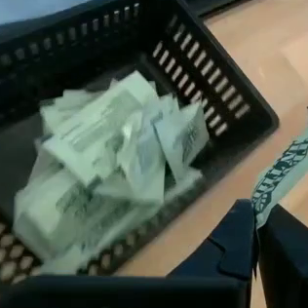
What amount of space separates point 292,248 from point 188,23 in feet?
0.52

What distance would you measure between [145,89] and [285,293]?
0.444 ft

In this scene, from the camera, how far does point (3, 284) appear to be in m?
0.13

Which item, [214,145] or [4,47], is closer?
[4,47]

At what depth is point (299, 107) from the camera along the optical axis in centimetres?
25.1

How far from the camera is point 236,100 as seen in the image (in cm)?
18.8

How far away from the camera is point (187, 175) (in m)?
0.17

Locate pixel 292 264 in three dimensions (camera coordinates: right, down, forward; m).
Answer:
(0.028, 0.022, 0.059)

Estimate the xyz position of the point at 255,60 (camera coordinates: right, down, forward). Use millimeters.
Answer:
(85, -79, 255)

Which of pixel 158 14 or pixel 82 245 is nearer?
pixel 82 245

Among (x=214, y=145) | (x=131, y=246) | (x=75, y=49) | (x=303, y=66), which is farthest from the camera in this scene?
(x=303, y=66)

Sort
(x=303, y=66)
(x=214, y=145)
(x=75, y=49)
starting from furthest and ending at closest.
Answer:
(x=303, y=66), (x=214, y=145), (x=75, y=49)

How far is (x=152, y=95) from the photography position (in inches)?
7.01

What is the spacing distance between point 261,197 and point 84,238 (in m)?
0.09

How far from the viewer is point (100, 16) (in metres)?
0.17

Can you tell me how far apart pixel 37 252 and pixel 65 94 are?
0.08 metres

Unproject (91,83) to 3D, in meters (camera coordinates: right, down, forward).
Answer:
(-0.038, -0.045, 0.210)

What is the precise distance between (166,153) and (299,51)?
7.53 inches

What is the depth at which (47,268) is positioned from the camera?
0.15 m

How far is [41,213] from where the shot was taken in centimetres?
15.2

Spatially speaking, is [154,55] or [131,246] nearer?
[131,246]

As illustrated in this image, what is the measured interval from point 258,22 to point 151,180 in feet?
0.64

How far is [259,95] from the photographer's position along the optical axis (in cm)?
17.7
